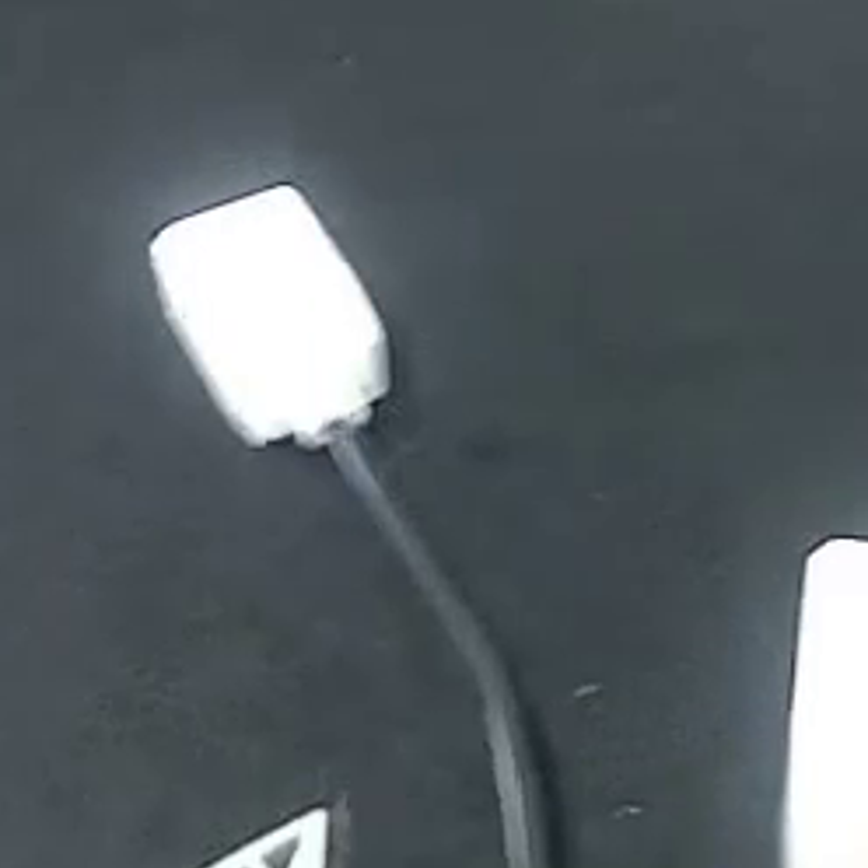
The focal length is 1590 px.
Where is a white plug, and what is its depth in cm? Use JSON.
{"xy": [271, 316], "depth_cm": 29.6}
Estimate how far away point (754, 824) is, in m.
0.246
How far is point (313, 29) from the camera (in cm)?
39.0
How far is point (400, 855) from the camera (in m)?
0.246
